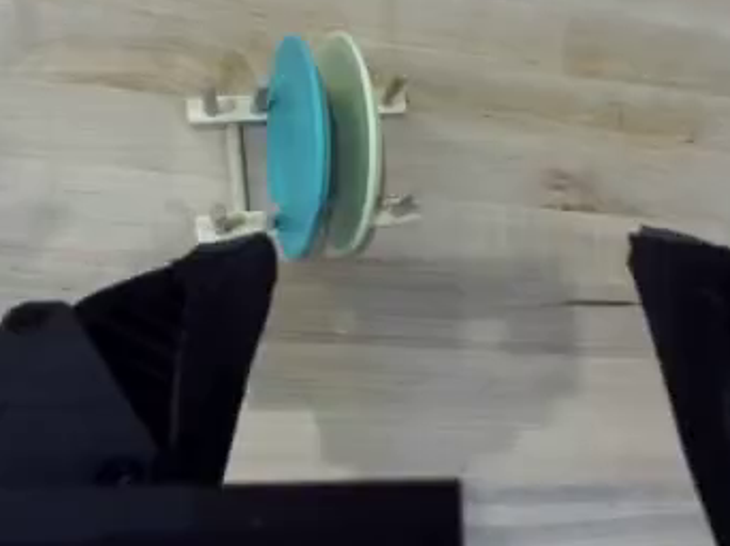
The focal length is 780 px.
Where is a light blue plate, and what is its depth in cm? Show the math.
Position in the image: (297, 105)
Edges: (298, 37), (298, 257)
Apparent size = 257 - 37 = 220 px
True size ≈ 10.6 cm
Depth = focal length * true size / apparent size = 780 * 10.6 / 220 = 37.6 cm
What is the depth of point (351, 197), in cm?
38.0
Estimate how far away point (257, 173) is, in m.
0.456
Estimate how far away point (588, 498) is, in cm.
47.7
